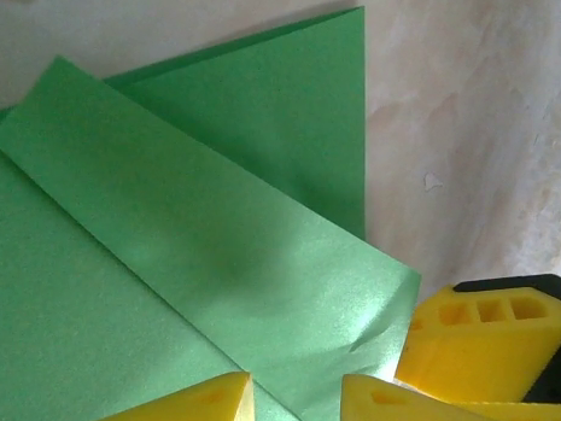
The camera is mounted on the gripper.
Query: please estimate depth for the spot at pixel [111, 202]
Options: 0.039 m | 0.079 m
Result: 0.079 m
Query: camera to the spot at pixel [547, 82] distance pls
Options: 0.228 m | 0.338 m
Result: 0.228 m
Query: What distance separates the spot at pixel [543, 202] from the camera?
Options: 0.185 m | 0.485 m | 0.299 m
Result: 0.299 m
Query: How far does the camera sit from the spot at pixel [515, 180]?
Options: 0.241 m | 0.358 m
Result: 0.241 m
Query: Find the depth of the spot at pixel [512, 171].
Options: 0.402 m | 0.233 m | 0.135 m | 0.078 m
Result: 0.233 m
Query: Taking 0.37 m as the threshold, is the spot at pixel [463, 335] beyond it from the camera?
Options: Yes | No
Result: No
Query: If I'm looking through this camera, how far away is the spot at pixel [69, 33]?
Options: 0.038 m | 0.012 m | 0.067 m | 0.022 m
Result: 0.067 m
